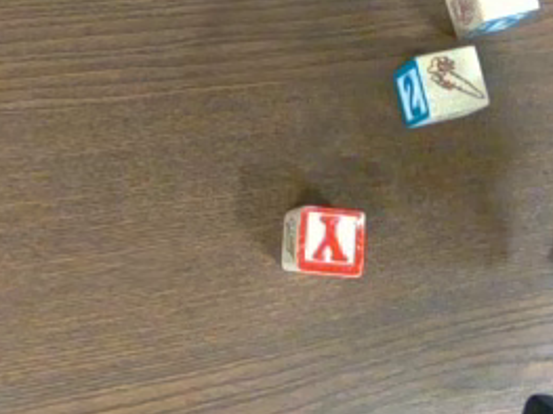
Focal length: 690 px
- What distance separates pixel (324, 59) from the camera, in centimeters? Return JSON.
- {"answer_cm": 35.8}
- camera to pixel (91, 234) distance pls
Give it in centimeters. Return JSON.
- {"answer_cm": 32.6}
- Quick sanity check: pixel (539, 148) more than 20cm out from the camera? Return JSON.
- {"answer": true}
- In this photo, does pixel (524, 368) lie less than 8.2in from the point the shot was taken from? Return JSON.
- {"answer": false}
